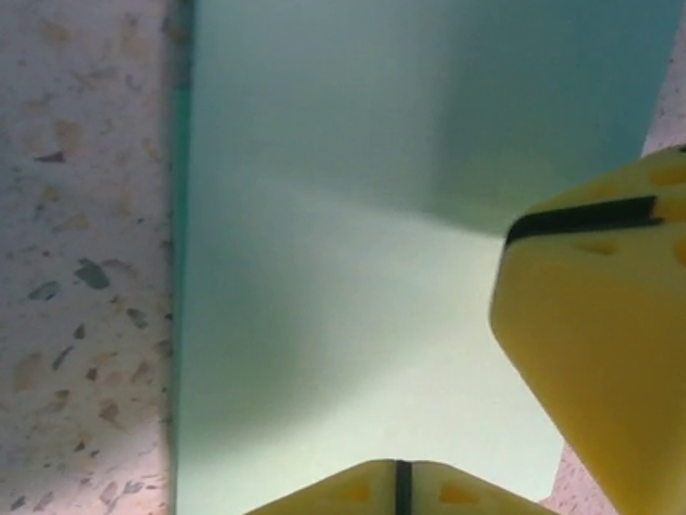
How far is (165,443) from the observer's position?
10.1 centimetres

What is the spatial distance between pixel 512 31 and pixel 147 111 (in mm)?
72

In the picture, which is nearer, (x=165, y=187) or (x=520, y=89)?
(x=165, y=187)

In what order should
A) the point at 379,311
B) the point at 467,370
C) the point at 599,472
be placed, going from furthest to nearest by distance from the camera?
the point at 467,370, the point at 379,311, the point at 599,472

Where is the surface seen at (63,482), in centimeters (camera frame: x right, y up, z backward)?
(-4.0, -3.2, -9.3)

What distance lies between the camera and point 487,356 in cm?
14.9

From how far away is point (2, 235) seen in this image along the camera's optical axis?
3.04 inches

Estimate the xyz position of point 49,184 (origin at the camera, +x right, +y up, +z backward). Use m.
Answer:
(-0.035, 0.009, -0.078)

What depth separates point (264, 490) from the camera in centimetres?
11.8

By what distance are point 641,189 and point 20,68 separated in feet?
0.276

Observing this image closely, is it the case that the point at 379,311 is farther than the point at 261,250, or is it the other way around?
the point at 379,311

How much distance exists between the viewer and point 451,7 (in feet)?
0.350

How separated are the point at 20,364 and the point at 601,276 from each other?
74 millimetres

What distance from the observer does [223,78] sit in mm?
87

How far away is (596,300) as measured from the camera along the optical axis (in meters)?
0.073

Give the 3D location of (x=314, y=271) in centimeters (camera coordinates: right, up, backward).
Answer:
(-0.5, -0.2, -10.8)

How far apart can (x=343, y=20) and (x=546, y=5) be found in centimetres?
5.0

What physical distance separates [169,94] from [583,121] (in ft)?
0.322

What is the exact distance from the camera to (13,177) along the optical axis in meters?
0.076

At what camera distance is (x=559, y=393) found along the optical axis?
0.080 m

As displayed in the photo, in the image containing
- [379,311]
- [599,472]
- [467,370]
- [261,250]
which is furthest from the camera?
[467,370]

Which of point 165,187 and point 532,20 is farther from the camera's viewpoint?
point 532,20
